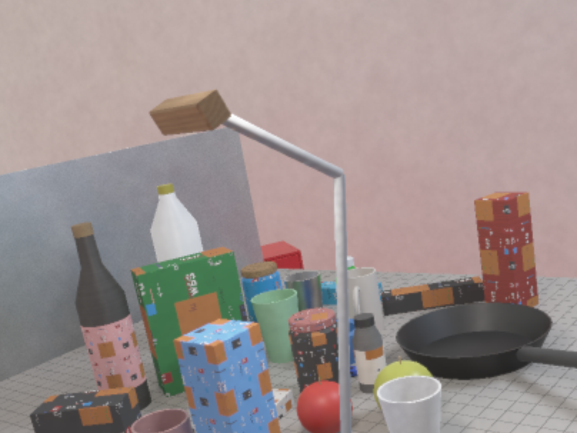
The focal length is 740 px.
Report the point-to-point distance between the cup at <276, 322> and the bottle at <106, 322>. Tell me briefly. -> Measured in 3D, the distance from the cup at <276, 322> to the bottle at <106, 322> is 27.6 cm.
Report the point-to-point distance between the box at <184, 305> and pixel <209, 326>. Tell me briefly. -> Measured in 3D, the distance from the box at <184, 305> to pixel <209, 326> is 37.7 cm.
Report the point-to-point distance between pixel <492, 360> and pixel <63, 402>. Tell me briefly. -> Measured in 3D, the distance from pixel <492, 360> to pixel <63, 402> is 60.8 cm.
Report the point-to-point distance between pixel <74, 346> and the pan at <487, 337>. Tell me briefly. -> Measured in 3D, the distance from pixel <74, 346> to the pan at <487, 337> is 85.9 cm.
Report the point-to-point distance between pixel <202, 423> and pixel <310, 405>. Tell me briefly. -> Measured in 3D, the distance from pixel <202, 423> to pixel <310, 405> is 18.1 cm.
The cup at <276, 322> is how far from the camera? Tell me briefly. -> From the lens, the cup at <276, 322> is about 122.6 cm away.
How far into the scene is pixel <310, 405>, counting from the camera? Tell me briefly. -> The camera sees pixel <310, 405> at a depth of 92.8 cm.
Can you tell me whether the pan at <487, 337> or pixel <492, 360> is closer to the camera? Tell me briefly. -> Depth-wise, of the pan at <487, 337> and pixel <492, 360>, the nearer is pixel <492, 360>.
